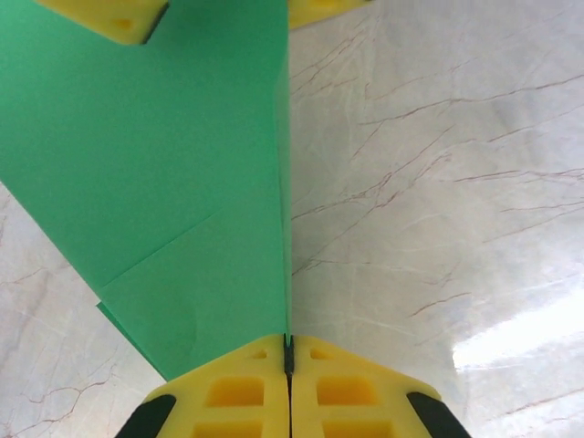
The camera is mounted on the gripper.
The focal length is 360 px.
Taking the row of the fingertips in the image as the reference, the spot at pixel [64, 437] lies below it.
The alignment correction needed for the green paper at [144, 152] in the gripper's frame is 5.0cm to the left and 3.9cm up.
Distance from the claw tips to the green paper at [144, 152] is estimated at 8.4cm.
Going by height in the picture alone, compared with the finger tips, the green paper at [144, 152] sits higher.
